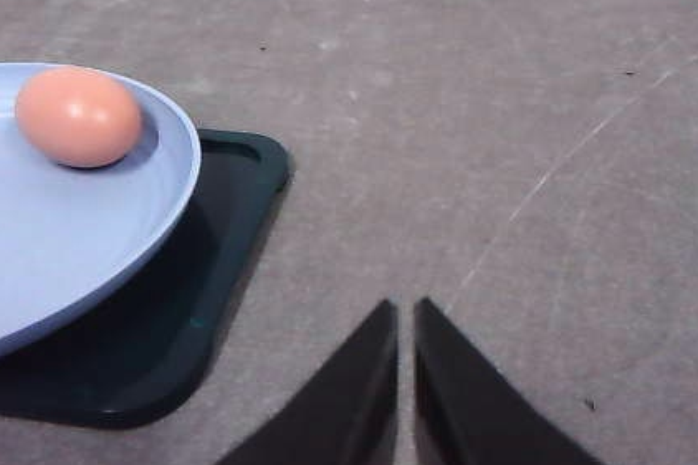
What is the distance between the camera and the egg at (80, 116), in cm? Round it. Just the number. 32
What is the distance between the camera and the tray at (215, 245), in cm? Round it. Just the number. 31
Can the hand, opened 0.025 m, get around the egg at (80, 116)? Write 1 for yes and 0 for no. 0
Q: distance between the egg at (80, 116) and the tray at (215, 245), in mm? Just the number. 81
